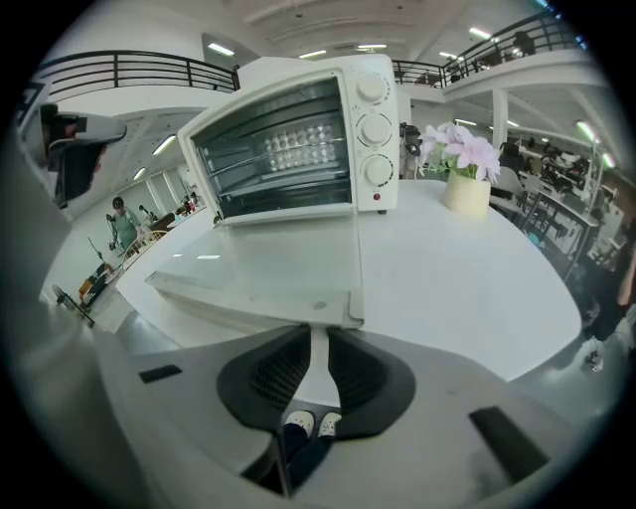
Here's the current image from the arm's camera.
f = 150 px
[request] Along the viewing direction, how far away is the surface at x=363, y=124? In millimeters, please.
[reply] Roughly 176 mm
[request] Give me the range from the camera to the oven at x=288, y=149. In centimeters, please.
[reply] Roughly 43.6 cm
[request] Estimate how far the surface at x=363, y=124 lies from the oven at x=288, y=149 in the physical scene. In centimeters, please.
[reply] Roughly 34.2 cm
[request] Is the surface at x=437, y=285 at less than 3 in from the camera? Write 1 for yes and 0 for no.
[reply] 0
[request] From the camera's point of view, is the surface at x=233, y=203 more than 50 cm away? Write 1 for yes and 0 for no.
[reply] 0
